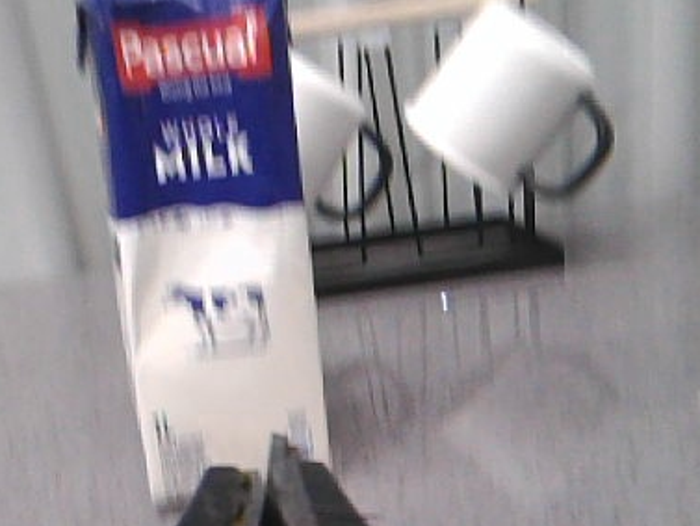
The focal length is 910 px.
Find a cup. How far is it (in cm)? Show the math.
Pixel: (507, 86)
Edges: (472, 177), (572, 44)
Size in the image = sqrt((572 - 472)**2 + (177 - 44)**2) = 166 px
Real size ~ 9.7 cm
Distance = focal length * real size / size in the image = 910 * 9.7 / 166 = 53.2 cm
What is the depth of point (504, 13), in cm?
56.0
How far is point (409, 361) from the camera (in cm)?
49.0
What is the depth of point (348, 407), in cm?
44.1
